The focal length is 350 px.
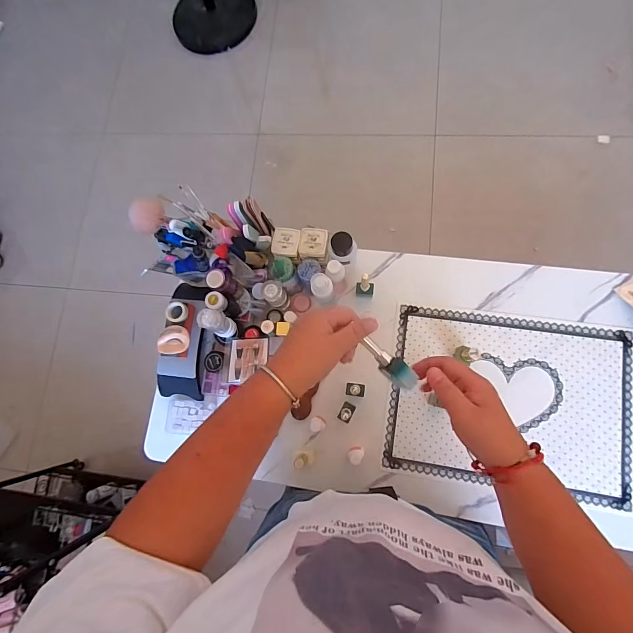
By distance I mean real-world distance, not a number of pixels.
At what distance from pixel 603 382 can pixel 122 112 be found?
2096 millimetres

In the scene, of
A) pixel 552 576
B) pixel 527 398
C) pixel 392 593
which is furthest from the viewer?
pixel 527 398

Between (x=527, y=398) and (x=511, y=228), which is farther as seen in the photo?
(x=511, y=228)

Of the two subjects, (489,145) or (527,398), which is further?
(489,145)

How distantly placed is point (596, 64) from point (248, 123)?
170.7cm

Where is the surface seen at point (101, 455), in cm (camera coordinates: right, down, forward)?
(-92.1, 59.5, 151.4)

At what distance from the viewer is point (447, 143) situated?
151.1cm

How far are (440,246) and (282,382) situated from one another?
48.51 inches

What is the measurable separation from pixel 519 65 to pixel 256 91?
1.313 metres

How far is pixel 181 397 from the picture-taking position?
67.9 cm

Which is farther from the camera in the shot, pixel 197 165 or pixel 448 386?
pixel 197 165

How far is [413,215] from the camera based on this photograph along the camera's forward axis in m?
1.447

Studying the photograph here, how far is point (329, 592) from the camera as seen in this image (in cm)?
23.2

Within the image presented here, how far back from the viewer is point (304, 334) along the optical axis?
394 mm

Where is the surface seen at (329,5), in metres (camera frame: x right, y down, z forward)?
(0.075, -1.858, 2.115)

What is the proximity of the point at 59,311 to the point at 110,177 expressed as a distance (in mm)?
640

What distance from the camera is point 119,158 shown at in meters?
1.606

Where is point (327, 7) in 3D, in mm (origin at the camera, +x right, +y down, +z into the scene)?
(68, -1852, 2118)

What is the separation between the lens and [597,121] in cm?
145.1

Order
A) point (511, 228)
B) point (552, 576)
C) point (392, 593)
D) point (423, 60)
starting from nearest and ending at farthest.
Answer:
point (392, 593), point (552, 576), point (511, 228), point (423, 60)

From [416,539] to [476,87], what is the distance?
182.2 centimetres

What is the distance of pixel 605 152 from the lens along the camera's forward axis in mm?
1414

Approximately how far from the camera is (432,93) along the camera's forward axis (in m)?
1.563
